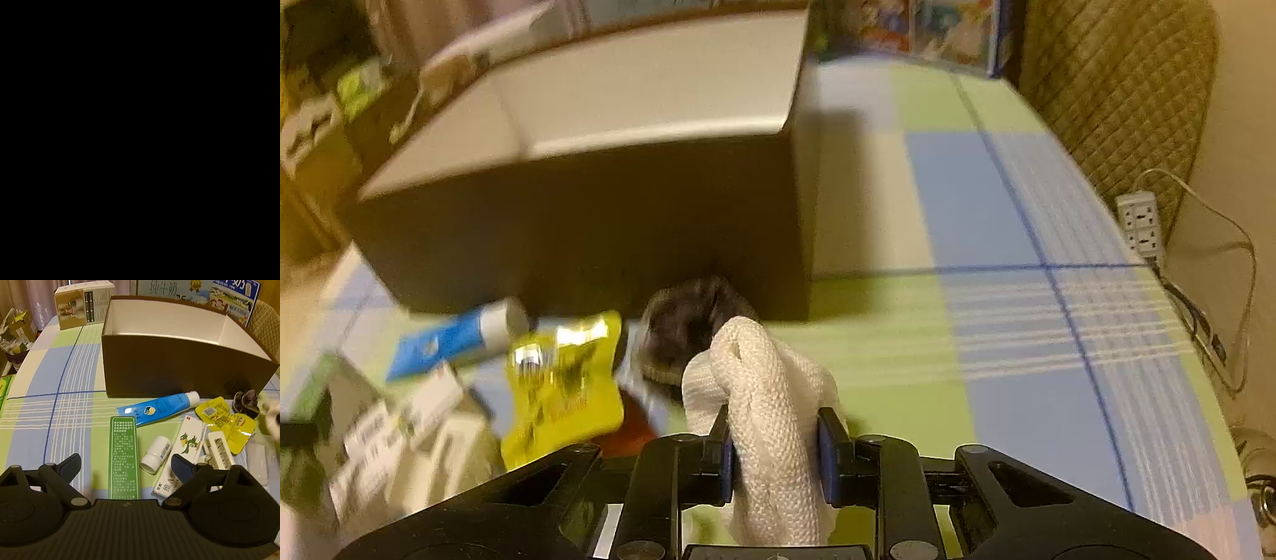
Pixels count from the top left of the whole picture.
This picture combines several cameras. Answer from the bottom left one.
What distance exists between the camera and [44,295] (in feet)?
2.962

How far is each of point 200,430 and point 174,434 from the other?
0.145 ft

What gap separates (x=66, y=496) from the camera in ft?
0.199

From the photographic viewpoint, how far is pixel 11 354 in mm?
693

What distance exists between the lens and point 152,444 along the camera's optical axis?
214 millimetres

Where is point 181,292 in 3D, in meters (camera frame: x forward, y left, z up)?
(0.403, -0.152, 0.427)

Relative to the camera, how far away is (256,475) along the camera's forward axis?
0.702 ft

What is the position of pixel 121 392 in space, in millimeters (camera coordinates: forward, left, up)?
(273, 32, 47)

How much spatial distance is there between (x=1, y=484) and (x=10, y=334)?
1101 mm

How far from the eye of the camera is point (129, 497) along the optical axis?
0.140m

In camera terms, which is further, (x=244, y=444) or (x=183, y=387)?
(x=183, y=387)

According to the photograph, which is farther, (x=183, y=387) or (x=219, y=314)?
(x=219, y=314)

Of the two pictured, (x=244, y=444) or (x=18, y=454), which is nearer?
(x=18, y=454)

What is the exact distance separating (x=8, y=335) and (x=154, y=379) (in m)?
1.024

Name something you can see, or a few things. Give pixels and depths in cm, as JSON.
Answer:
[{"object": "beige printed box", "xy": [81, 306], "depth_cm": 37.3}, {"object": "green carton", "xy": [124, 456], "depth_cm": 16.3}]

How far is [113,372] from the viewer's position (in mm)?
235

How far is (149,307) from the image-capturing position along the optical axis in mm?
347

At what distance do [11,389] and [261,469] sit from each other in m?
0.533
